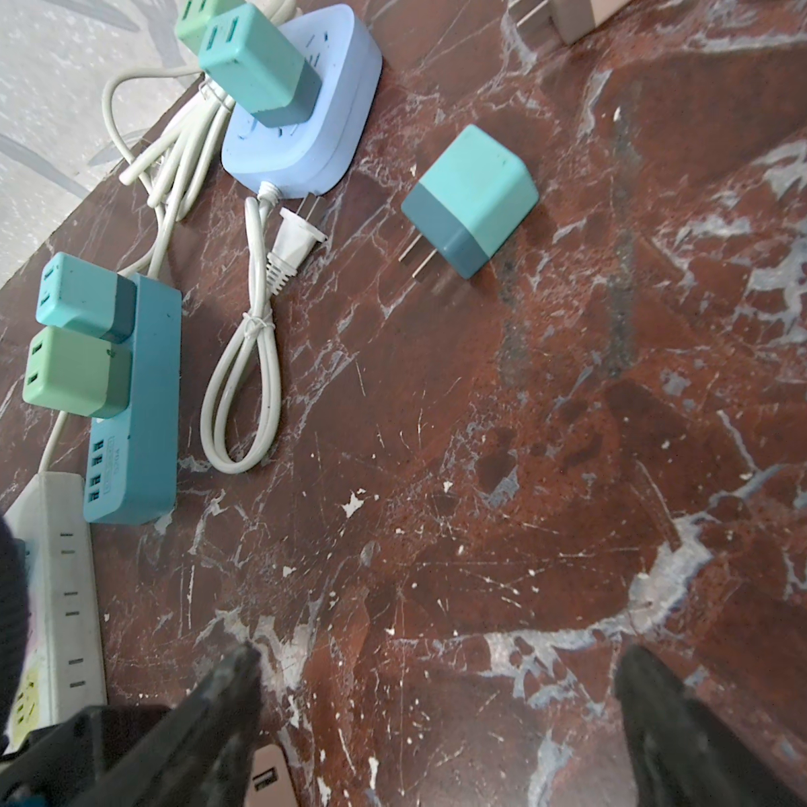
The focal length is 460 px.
Operator: In pixel coordinates, is x of the plug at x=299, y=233 minus x of the white power strip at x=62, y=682 negative or positive?
Robot: positive
Operator: From the camera's view, which side of the teal charger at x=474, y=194 faces away from the white power strip, left or right, so a sideways reach there won't hit the white power strip?
Robot: right
Operator: Tap the teal charger on its right side, camera view. Does the teal charger end up closer or farther, relative to the plug?
Robot: closer
Operator: Would an on-camera flash light the white power strip less strongly than the teal charger?
Robot: yes
Operator: Would a student be correct in claiming the camera is closer to the teal charger than to the white power strip?
Robot: yes
